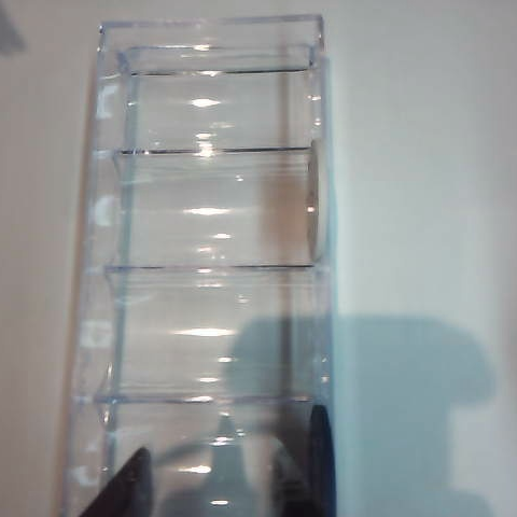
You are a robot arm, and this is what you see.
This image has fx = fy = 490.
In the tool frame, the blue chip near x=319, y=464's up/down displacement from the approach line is 4.0 cm down.
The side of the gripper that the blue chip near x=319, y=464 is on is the right.
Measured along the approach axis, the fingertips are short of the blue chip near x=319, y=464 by 2.5 cm.
